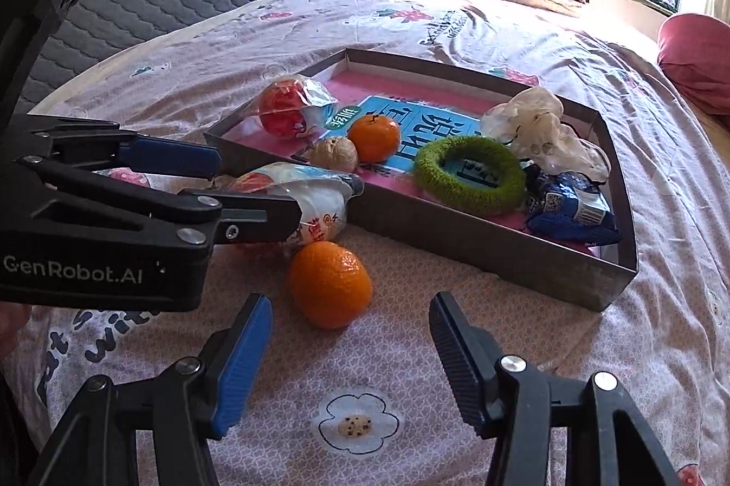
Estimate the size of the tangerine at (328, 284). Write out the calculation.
Real span ≈ 3.9 cm
Opposite edges: (301, 249), (355, 318)
Span in the image = sqrt((355 - 301)^2 + (318 - 249)^2) = 88 px
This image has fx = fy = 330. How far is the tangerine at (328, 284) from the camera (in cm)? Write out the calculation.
Distance = focal length * real span / span in the image = 330 * 3.9 / 88 = 14.6 cm
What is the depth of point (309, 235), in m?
0.154
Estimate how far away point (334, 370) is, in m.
0.139
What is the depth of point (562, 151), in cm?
17.0
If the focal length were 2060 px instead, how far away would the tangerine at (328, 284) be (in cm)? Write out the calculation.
Distance = focal length * real span / span in the image = 2060 * 3.9 / 88 = 91.3 cm
